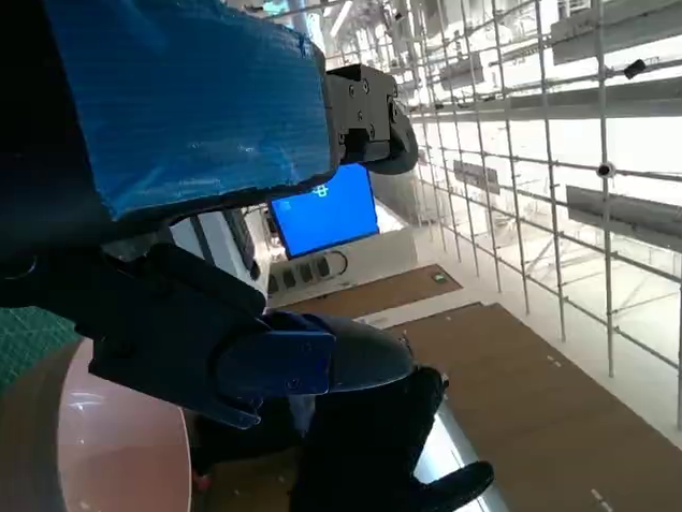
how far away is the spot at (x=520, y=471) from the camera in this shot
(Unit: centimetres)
216.9 cm.

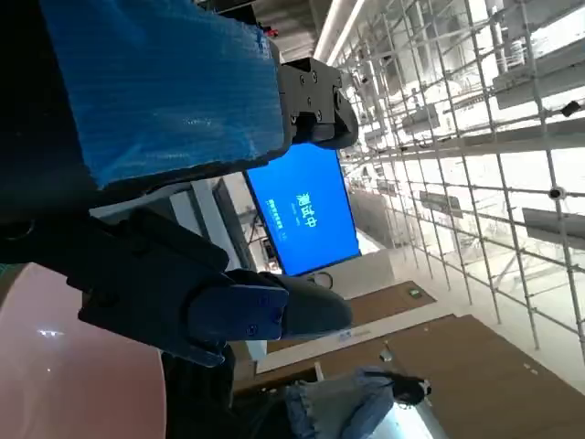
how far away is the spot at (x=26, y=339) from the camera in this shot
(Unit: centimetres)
30.2 cm.

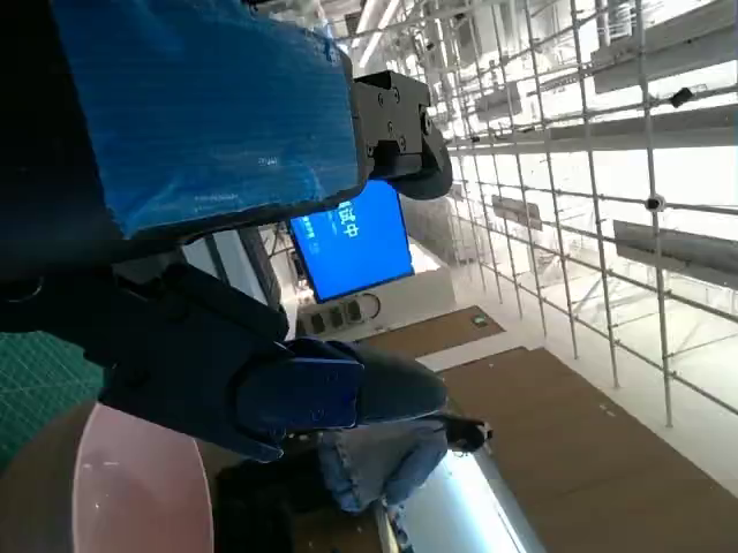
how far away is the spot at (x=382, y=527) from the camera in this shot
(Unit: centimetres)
257.5 cm.

